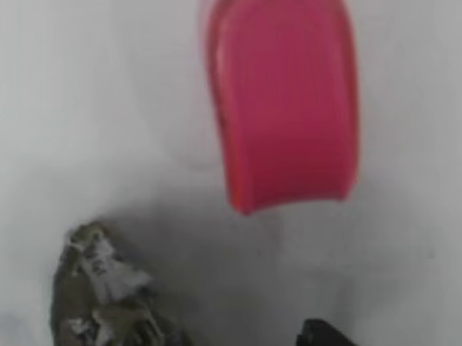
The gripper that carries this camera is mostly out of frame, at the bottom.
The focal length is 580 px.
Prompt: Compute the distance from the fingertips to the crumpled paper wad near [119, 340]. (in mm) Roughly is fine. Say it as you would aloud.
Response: Thirteen millimetres.

